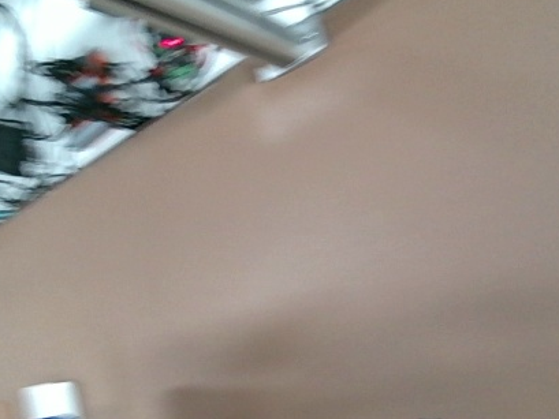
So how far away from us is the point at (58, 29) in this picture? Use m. 0.875 m
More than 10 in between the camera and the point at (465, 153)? yes
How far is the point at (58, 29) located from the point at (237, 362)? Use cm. 61.0 cm
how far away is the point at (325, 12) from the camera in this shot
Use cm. 58.2 cm
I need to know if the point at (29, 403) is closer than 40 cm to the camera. no
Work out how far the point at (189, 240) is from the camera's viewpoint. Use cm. 70.8 cm
